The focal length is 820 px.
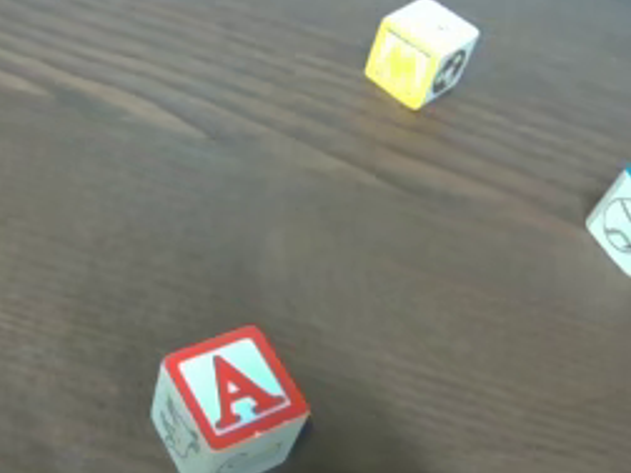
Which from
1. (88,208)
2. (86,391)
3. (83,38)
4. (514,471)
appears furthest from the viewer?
(83,38)

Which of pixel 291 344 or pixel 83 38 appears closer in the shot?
pixel 291 344

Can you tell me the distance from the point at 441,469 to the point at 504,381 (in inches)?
1.66

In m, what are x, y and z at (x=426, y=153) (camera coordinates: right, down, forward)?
(0.043, -0.033, 0.336)

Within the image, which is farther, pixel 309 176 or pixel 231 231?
pixel 309 176

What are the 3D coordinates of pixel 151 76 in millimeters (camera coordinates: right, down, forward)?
(-67, -64, 325)

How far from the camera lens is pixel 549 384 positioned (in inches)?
10.83

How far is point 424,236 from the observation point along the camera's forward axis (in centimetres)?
30.5

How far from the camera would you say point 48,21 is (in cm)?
33.1

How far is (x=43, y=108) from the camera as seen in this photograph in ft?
0.976

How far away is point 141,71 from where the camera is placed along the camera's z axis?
32.6 cm

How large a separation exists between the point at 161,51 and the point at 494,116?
14.5cm

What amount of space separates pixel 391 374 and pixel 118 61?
16.8 cm

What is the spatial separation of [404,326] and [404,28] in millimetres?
131

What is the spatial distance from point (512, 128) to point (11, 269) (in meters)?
0.219

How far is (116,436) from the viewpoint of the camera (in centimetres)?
22.1

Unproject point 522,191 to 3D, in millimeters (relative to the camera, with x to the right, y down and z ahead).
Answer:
(81, -18, 335)

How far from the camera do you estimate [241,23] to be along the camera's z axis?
363mm

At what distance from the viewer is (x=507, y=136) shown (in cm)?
35.8

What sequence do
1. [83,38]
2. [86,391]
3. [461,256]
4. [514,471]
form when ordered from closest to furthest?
[86,391] < [514,471] < [461,256] < [83,38]

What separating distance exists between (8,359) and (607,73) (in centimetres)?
31.2

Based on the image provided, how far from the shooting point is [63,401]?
22.3cm

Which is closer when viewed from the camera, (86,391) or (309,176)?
(86,391)
